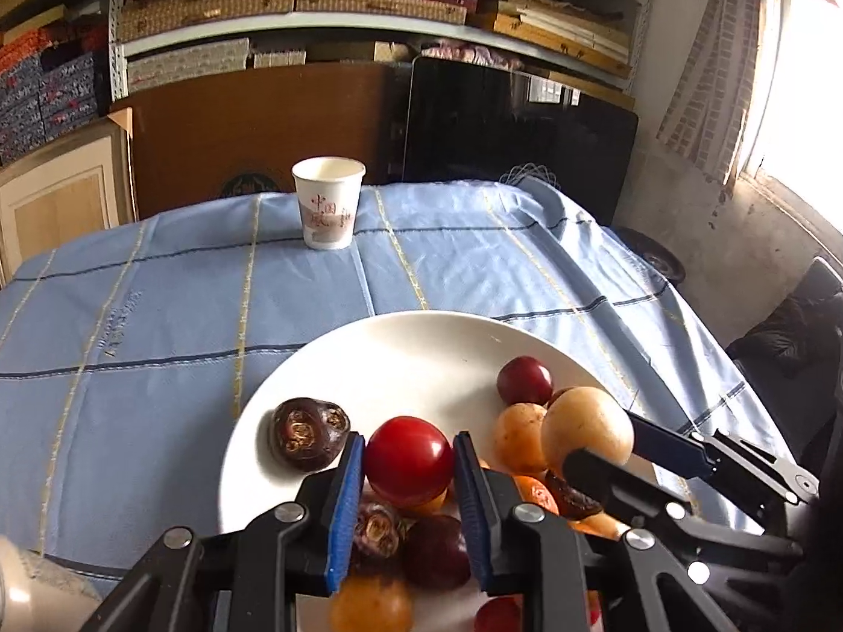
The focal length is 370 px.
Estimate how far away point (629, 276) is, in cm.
41.2
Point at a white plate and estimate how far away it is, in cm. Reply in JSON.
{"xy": [434, 366], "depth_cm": 26.2}
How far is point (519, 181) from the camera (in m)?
0.58
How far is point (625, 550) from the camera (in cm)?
6.3
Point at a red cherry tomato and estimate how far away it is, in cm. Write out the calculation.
Pixel: (407, 462)
Endpoints: (385, 422), (431, 499)
Apparent size = √((431 - 385)² + (499 - 422)²) = 90 px
Actual size ≈ 3.0 cm
Depth = focal length × actual size / apparent size = 370 × 3.0 / 90 = 12.3 cm
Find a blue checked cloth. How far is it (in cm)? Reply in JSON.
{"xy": [102, 386], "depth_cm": 22.0}
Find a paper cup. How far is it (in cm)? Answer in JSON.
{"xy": [327, 181], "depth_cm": 30.9}
